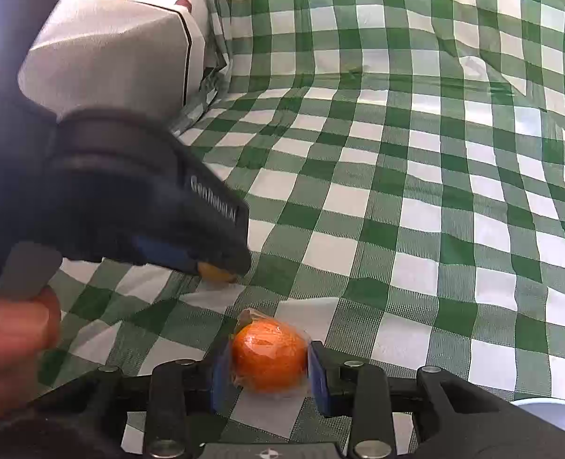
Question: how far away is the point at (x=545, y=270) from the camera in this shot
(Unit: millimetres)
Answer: The estimated depth of the point at (x=545, y=270) from the camera is 213 millimetres.

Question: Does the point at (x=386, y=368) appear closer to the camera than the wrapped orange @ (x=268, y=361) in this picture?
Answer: No.

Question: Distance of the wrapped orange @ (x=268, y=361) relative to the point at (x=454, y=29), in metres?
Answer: A string stretched from the point at (x=454, y=29) to the wrapped orange @ (x=268, y=361) would measure 0.42 metres.

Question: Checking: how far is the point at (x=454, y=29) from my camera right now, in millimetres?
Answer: The distance between the lens and the point at (x=454, y=29) is 334 millimetres.

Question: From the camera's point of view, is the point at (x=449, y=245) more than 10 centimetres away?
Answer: Yes.

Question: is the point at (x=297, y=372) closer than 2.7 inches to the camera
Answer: No.

